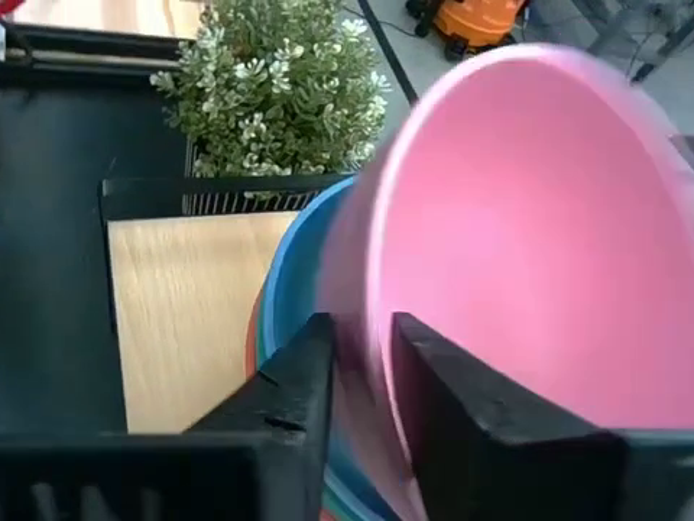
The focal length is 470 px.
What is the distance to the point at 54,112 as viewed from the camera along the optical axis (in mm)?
496

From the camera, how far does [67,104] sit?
506 millimetres

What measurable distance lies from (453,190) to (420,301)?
0.122 ft

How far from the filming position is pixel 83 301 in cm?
39.9

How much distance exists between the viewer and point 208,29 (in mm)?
311

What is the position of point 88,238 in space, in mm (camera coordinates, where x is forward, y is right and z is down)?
(433, -243, -21)

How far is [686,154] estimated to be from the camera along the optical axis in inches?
113.75

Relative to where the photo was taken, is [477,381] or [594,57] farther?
[594,57]

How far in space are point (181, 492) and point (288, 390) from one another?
3.5 centimetres

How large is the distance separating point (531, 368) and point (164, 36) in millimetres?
602

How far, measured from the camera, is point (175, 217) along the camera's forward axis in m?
0.29

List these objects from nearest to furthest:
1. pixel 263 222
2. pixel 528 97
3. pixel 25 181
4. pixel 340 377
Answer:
1. pixel 340 377
2. pixel 528 97
3. pixel 263 222
4. pixel 25 181

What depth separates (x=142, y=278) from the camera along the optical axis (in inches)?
10.17

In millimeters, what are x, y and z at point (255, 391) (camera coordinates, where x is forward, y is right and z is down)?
(68, -13, 19)

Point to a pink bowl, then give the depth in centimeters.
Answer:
[547, 248], 17.1 centimeters

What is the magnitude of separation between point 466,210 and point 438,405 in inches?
3.82

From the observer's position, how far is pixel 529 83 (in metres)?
0.14

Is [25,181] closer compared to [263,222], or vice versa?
[263,222]
